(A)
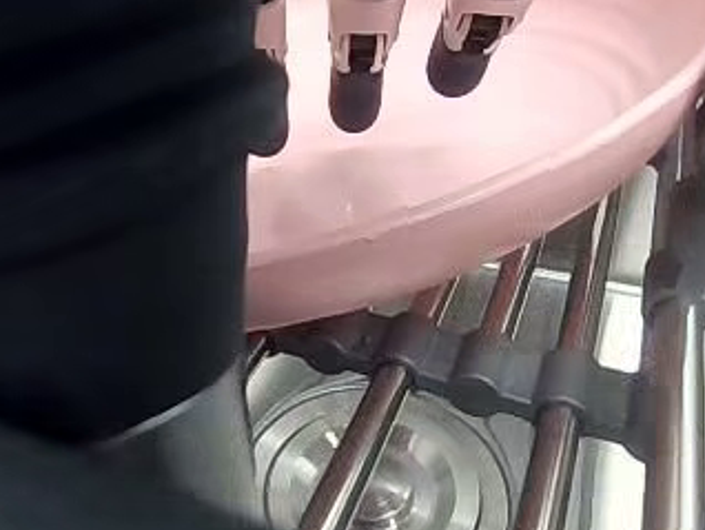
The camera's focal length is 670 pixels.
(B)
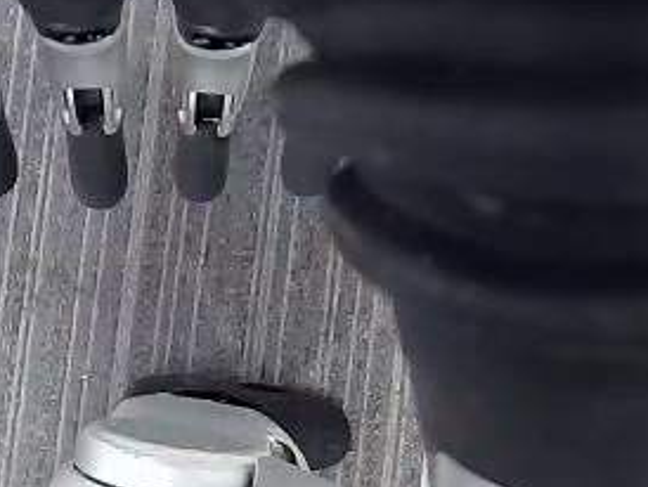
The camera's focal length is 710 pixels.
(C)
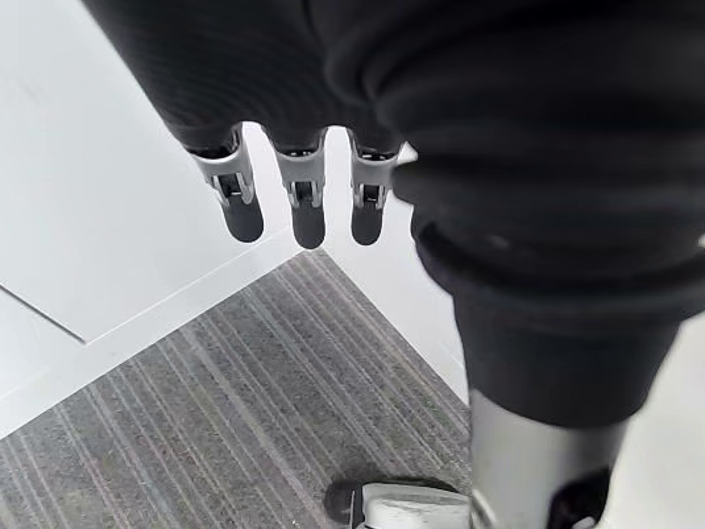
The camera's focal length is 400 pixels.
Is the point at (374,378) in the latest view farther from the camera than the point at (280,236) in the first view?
yes
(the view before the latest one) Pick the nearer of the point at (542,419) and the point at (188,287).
point at (542,419)
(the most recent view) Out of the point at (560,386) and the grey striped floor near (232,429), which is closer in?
point at (560,386)
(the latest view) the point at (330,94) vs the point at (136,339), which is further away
point at (136,339)
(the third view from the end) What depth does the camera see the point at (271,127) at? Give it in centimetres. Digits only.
6.0
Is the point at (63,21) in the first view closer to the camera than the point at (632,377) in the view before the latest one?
yes
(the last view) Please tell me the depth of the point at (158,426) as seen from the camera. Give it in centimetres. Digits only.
58.2
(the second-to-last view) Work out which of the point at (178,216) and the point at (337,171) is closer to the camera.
point at (337,171)
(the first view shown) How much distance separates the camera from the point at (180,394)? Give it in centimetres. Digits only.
6.1
